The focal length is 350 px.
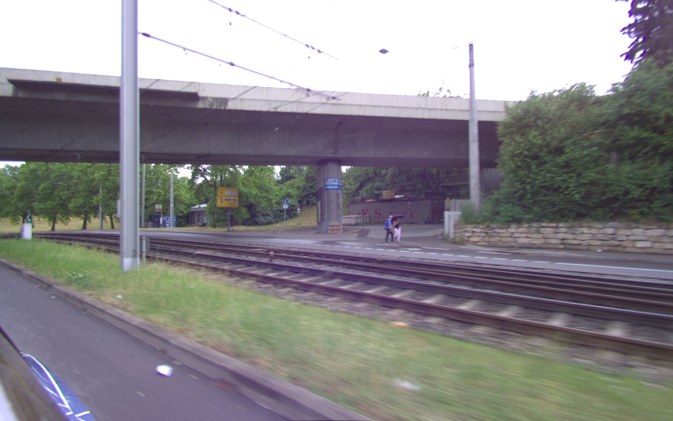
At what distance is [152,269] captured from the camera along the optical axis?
9.68 m

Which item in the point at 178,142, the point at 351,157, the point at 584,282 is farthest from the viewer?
the point at 351,157

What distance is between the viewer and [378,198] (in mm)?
53114

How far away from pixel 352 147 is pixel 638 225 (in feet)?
63.4

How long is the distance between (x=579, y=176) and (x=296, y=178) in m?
56.2

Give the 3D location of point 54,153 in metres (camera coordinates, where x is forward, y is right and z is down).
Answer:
(24.78, -19.60, -3.81)

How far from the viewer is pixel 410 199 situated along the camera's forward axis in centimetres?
4013

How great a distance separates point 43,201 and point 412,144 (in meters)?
70.9

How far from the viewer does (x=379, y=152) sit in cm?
3016

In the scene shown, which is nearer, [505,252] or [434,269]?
[434,269]

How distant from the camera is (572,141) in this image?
1681 centimetres

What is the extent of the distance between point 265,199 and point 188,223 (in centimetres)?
3360

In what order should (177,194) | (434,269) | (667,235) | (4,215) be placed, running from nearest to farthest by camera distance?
(434,269) → (667,235) → (177,194) → (4,215)

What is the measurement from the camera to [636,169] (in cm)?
1543

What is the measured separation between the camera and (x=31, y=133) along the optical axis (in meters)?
24.0

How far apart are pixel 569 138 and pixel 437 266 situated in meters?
12.4

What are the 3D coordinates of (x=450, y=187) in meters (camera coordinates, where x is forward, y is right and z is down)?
(51.75, 17.71, -3.09)

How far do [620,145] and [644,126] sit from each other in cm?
167

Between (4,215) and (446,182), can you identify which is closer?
(446,182)

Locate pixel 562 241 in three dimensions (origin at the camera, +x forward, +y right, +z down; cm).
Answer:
(1681, 1112, 150)

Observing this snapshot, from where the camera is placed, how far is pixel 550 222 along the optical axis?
683 inches

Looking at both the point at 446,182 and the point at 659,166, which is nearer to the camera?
the point at 659,166

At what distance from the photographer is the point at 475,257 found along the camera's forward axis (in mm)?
15829
